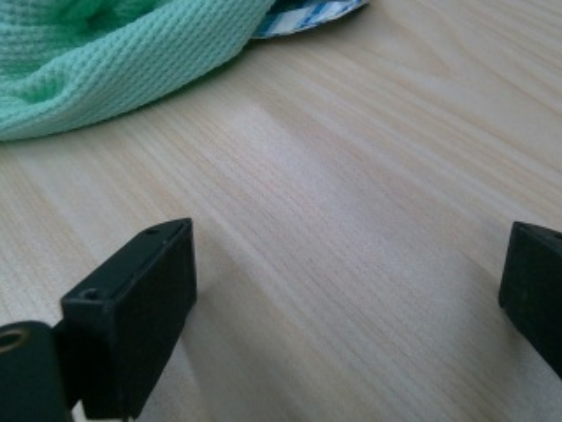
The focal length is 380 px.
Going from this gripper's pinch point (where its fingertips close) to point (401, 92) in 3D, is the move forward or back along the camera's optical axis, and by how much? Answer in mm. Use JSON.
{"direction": "forward", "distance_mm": 25}

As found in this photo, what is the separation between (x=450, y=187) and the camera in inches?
4.56

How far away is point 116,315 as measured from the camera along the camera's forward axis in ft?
0.186

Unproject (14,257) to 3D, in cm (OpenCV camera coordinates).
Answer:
(-7.6, 1.3, 11.5)

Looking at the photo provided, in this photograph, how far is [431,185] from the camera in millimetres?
117

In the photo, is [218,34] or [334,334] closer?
[334,334]

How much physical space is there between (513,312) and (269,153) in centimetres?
8.4

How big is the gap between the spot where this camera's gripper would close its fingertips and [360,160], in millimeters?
27

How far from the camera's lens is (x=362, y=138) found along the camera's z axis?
12.7 cm

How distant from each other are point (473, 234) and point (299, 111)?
7.0 centimetres

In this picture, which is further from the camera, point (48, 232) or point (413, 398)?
point (48, 232)

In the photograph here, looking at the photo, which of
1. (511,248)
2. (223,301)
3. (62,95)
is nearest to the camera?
(511,248)

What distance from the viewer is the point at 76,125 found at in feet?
0.446

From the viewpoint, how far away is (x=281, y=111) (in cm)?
13.5

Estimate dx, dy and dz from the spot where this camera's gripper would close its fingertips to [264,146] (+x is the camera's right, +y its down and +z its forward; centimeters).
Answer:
(-2.3, -2.8, 1.7)

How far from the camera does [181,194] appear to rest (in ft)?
0.399

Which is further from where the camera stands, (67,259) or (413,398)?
(67,259)

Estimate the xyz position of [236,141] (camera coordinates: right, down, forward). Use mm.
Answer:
(-15, -23, 130)

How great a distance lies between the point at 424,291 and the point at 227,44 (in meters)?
0.108

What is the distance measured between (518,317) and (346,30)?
0.124 meters

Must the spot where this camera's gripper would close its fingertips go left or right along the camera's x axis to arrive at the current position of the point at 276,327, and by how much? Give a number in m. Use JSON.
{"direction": "left", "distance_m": 0.019}

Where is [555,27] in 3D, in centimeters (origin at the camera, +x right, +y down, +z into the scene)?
(11.4, -7.6, 14.9)

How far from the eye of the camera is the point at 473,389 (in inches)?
3.50

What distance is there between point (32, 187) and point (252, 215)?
7.1 cm

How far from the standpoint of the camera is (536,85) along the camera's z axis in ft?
0.440

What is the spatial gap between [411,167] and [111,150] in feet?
0.326

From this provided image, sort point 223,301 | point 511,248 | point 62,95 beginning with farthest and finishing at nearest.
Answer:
point 62,95, point 223,301, point 511,248
